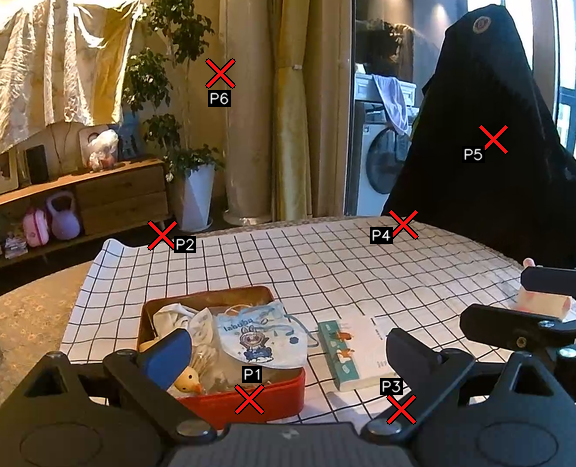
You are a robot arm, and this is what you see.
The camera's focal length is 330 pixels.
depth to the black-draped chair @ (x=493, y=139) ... 76.9 cm
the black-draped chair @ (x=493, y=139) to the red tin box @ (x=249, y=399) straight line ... 89.9 cm
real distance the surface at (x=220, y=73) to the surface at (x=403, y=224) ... 153.0 cm
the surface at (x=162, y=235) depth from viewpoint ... 185.8 cm
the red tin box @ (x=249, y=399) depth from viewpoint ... 29.2 cm
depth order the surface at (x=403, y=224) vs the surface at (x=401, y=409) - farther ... The surface at (x=403, y=224)
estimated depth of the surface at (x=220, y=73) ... 179.5 cm
